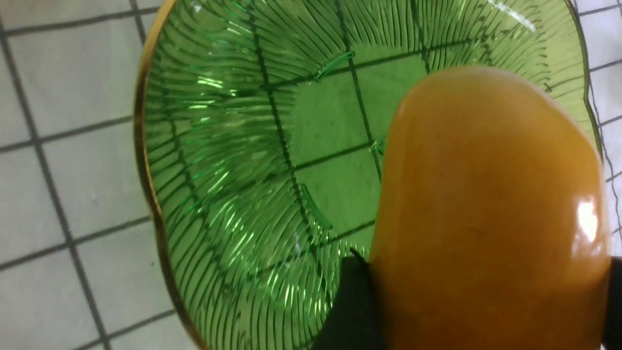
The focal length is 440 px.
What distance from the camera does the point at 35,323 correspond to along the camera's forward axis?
201 millimetres

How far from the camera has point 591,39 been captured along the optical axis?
1.171 feet

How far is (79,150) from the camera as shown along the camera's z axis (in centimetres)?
21.1

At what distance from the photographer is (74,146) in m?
0.210

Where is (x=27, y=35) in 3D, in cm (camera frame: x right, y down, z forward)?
(-13.1, -6.6, 20.1)

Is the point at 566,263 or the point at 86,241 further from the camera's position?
the point at 86,241

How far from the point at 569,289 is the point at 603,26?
371 mm

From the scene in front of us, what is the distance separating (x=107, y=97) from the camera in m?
0.215

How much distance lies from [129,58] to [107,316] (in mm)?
127

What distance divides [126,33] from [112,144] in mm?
56

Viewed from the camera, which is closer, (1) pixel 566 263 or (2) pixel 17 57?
(1) pixel 566 263

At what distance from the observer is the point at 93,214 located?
8.38 inches

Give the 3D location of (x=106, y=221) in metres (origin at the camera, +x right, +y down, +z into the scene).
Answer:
(-0.101, 0.020, 0.215)

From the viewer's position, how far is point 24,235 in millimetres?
200

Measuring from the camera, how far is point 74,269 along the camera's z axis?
0.686 feet

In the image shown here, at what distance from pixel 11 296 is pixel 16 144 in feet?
0.226

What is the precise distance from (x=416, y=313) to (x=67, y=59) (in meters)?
0.202

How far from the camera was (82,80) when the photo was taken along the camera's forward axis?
0.692ft

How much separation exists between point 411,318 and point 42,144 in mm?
193

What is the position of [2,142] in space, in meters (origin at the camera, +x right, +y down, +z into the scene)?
(-0.139, -0.017, 0.197)
